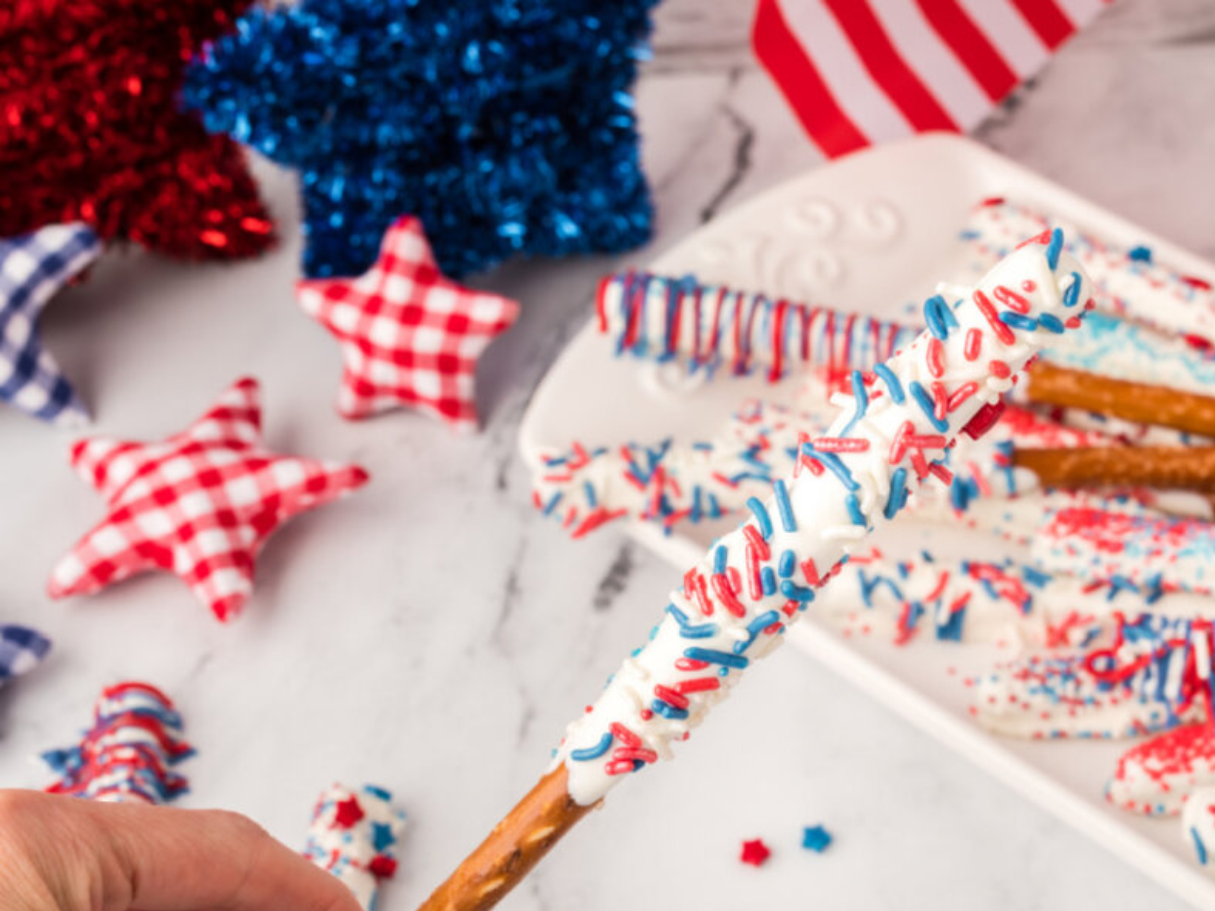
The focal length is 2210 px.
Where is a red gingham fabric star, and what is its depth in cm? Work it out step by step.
Position in the image: (195, 505)
Edges: (50, 578), (355, 467)
Apparent size = √((355 − 50)² + (578 − 467)²) = 325 px
Real size ≈ 7.4 cm
Distance = focal length × real size ÷ apparent size = 2210 × 7.4 ÷ 325 = 50.3 cm
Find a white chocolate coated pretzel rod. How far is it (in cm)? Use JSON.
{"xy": [752, 592], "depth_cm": 34.7}
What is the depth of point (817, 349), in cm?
52.3
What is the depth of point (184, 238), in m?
0.57
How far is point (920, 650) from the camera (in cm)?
48.6
